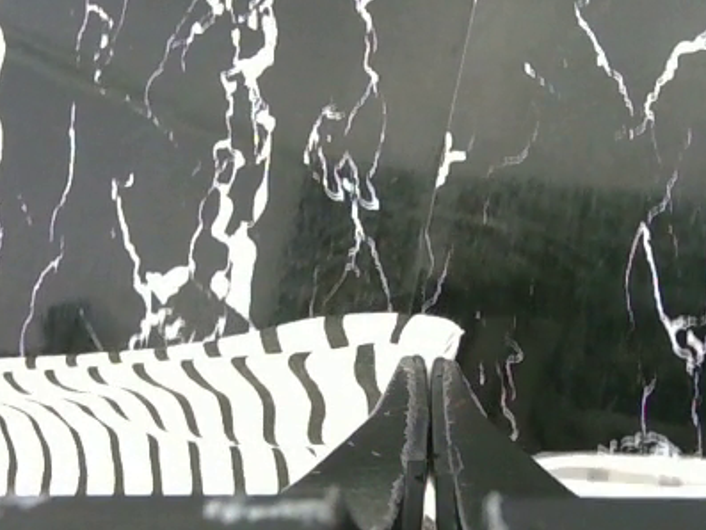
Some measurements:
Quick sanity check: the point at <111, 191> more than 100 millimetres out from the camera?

Yes

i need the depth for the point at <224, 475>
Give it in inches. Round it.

9 inches

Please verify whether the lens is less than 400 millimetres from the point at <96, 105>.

Yes

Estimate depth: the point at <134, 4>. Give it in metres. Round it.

0.28 metres

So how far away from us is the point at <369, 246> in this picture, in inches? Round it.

9 inches

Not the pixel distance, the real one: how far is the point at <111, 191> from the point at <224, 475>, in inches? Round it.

5 inches

